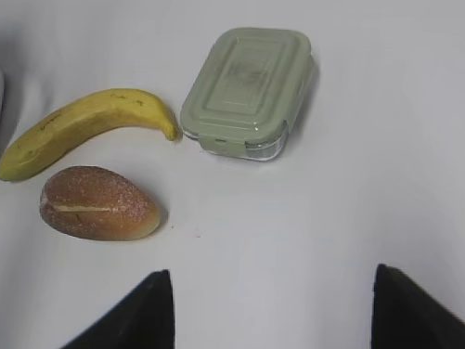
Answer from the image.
**teleop check: sideways distance from claw to the banana located at (80, 125) in centimeters? Roughly is fine.**
Around 19 cm to the left.

**hmm, the lunch box located at (247, 91)... left of my hand or right?**
Hmm, left.

**Which way is the bread located at (98, 203), left or right of the gripper jaws?**
That's left.

